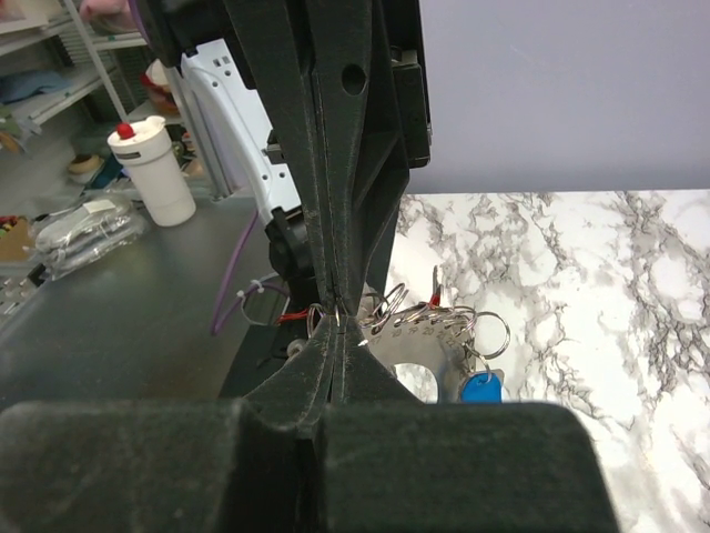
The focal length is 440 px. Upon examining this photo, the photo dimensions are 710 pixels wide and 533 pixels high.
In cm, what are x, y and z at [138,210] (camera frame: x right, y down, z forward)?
(-39.4, -10.5, 77.6)

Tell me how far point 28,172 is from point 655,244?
9.221ft

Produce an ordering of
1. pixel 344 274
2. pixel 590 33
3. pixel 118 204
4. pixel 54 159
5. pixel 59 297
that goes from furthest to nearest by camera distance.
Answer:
pixel 54 159 → pixel 118 204 → pixel 59 297 → pixel 590 33 → pixel 344 274

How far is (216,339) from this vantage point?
547 millimetres

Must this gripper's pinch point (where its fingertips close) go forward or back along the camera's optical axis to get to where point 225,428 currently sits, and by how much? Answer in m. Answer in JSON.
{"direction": "back", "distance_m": 0.114}

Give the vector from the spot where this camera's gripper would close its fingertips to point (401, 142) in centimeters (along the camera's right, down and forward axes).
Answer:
(2.4, -7.3, 3.7)

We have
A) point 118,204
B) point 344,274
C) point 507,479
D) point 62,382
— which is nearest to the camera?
point 507,479

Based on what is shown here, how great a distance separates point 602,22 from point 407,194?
368mm

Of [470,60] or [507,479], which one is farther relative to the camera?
[470,60]

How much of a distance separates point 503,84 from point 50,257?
0.736m

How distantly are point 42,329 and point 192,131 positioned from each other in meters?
0.378

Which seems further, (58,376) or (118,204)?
(118,204)

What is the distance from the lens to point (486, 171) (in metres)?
0.723

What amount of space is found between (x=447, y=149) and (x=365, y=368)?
2.183 ft

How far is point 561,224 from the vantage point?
62.7cm

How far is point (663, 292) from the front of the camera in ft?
1.672

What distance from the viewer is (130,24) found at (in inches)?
80.20

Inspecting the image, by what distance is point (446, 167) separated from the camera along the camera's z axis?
731 mm

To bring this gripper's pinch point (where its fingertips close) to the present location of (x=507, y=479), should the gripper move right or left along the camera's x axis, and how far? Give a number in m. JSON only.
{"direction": "right", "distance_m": 0.017}

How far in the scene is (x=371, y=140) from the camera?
0.177 meters

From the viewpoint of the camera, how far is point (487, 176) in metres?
0.729

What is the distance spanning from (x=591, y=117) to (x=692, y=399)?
0.417 metres

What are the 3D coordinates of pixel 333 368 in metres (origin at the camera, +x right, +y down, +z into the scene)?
(-0.006, 0.022, 0.098)

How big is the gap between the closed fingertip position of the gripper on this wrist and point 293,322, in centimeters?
40.4

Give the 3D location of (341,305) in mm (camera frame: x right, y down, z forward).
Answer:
(-6, 13, 158)

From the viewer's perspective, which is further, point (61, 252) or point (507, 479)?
point (61, 252)

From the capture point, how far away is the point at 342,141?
0.148 m
